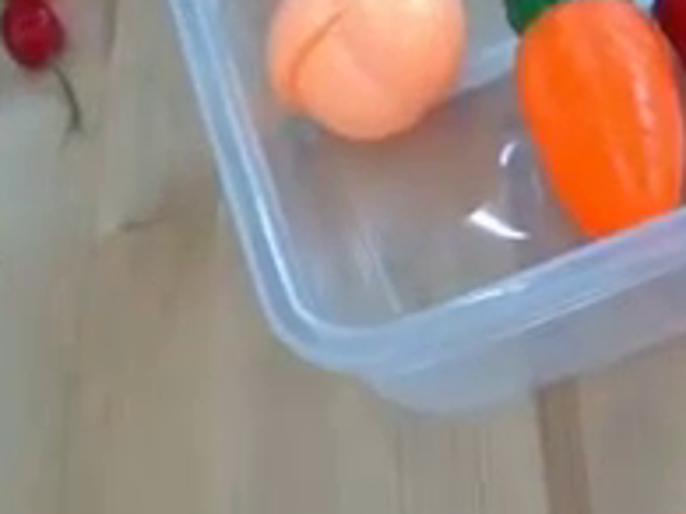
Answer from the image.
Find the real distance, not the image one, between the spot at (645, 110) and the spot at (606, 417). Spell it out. Three inches
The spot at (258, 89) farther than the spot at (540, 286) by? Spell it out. Four inches
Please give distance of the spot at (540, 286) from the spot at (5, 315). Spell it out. Eight inches
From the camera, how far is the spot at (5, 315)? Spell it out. Fourteen inches
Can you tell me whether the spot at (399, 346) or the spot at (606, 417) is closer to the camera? The spot at (399, 346)
